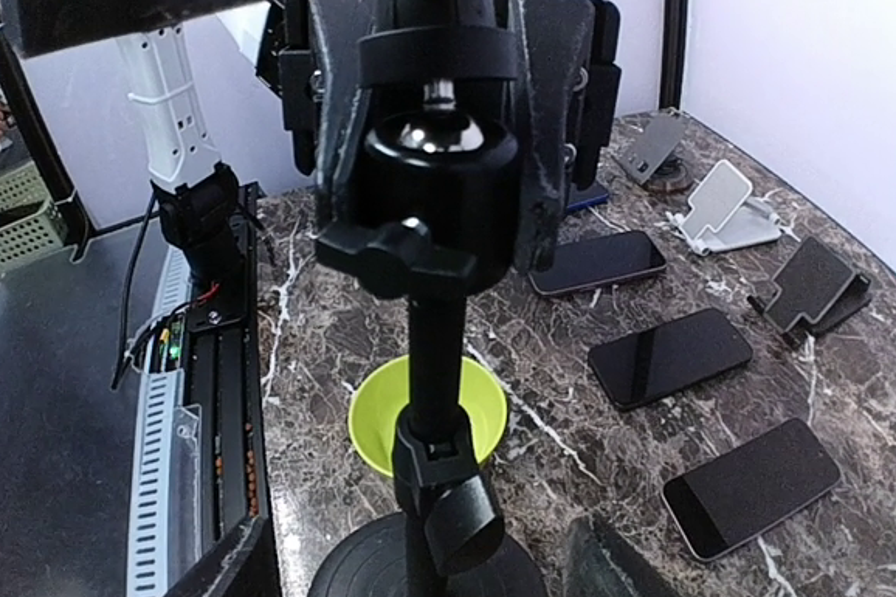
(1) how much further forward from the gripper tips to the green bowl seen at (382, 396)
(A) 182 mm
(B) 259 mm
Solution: (B) 259 mm
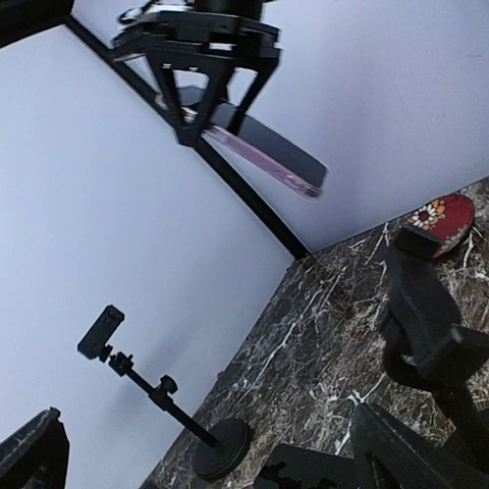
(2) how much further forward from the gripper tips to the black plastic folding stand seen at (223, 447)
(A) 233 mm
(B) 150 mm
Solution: (A) 233 mm
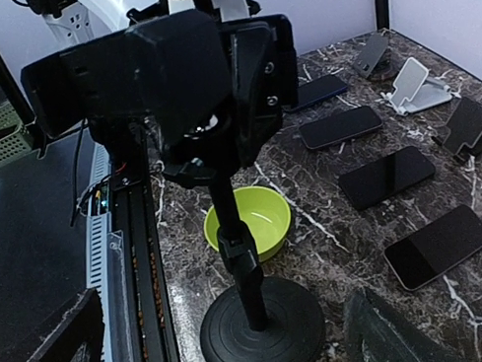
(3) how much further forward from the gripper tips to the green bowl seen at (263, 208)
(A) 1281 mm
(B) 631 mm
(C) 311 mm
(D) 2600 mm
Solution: (C) 311 mm
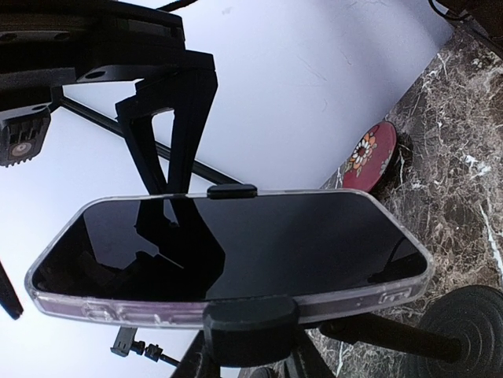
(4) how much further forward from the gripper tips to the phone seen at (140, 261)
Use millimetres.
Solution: 6 mm
